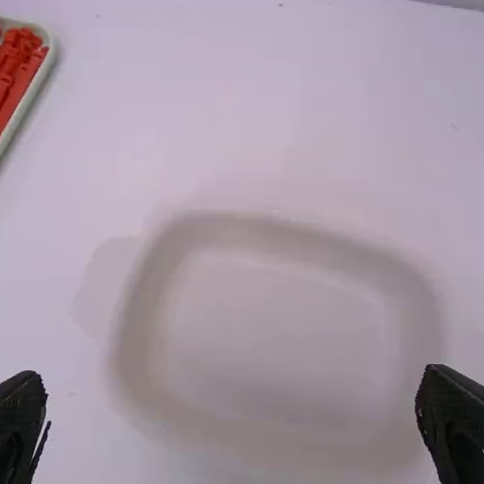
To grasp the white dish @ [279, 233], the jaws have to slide right.
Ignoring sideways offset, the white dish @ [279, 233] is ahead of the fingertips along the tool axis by 16.6 cm.
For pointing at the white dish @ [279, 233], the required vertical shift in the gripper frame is down.
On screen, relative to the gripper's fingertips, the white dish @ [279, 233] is higher.
